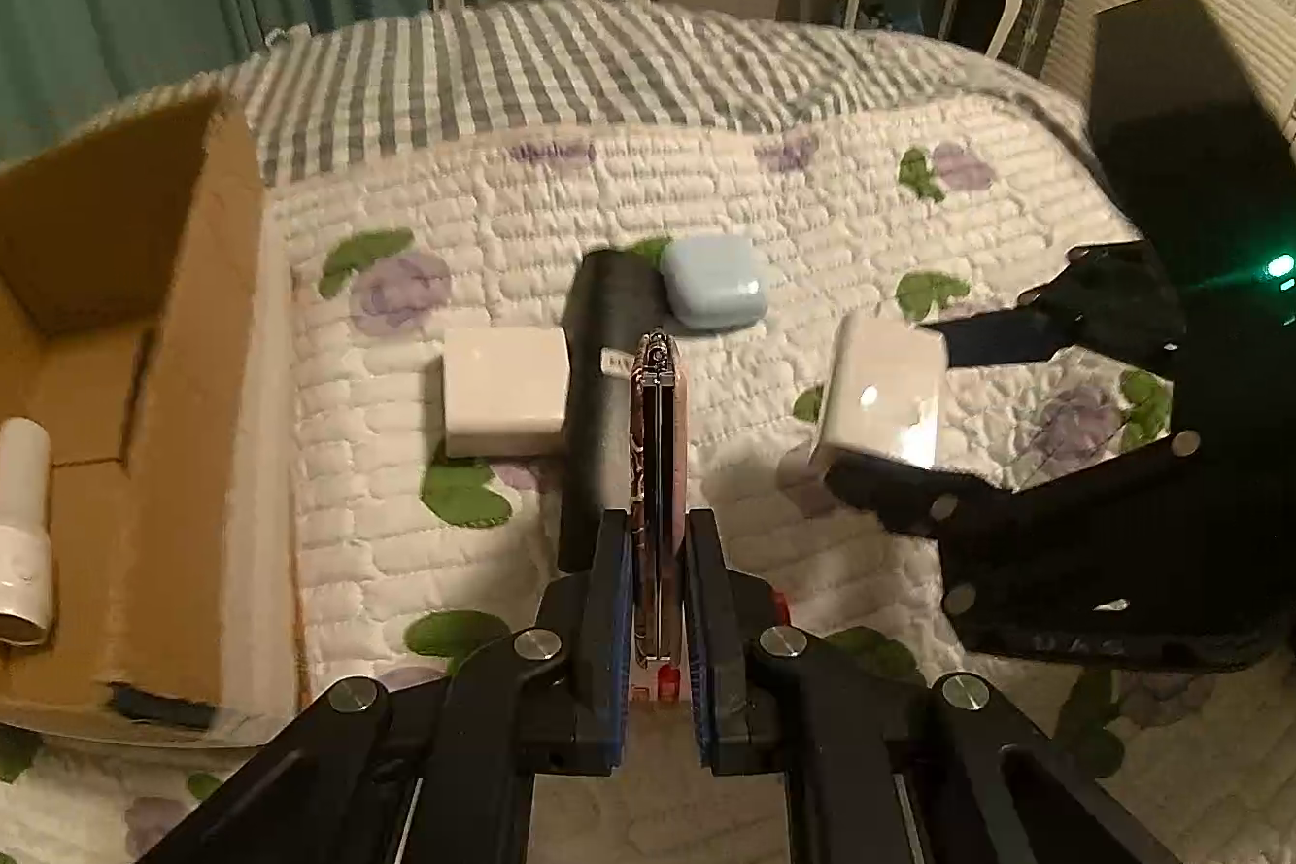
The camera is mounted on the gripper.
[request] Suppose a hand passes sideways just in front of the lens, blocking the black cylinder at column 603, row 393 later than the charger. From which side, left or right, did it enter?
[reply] right
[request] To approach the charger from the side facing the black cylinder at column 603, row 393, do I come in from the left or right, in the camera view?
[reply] left
